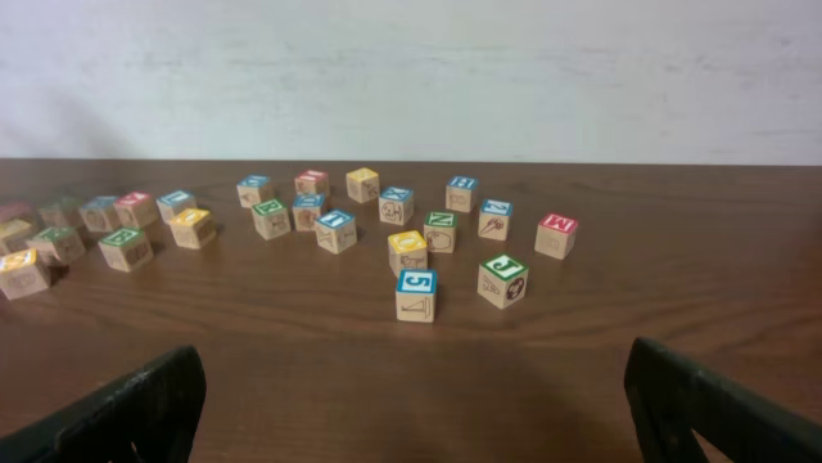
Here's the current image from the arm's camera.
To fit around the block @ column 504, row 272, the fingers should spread 39 mm.
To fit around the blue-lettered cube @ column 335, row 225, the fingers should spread 40 mm.
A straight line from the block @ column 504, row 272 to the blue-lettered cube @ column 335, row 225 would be 169 mm long.
